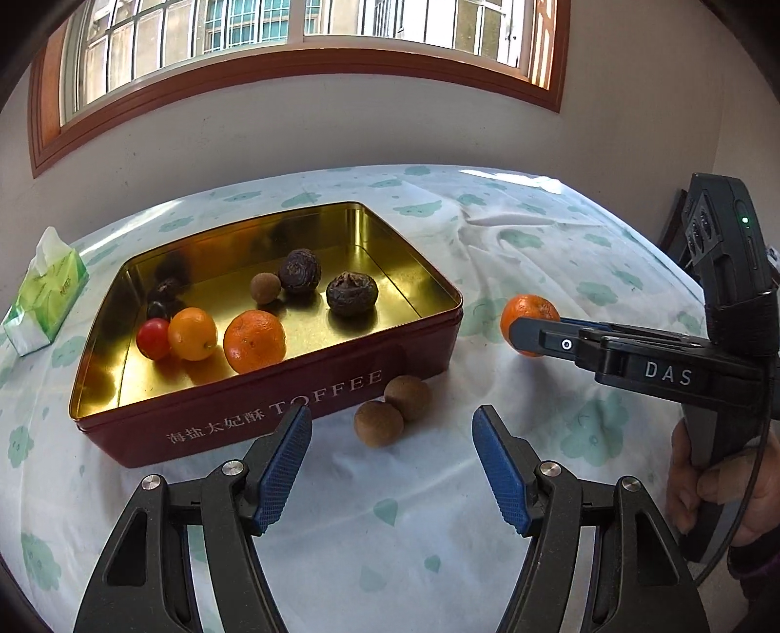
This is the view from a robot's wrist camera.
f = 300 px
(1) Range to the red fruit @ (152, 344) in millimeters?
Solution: 160
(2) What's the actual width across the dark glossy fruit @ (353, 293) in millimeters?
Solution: 37
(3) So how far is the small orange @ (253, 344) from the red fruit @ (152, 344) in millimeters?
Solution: 89
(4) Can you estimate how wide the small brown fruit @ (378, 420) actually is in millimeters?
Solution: 24
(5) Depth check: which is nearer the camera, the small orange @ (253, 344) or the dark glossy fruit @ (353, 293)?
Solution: small orange
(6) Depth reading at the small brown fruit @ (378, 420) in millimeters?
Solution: 140
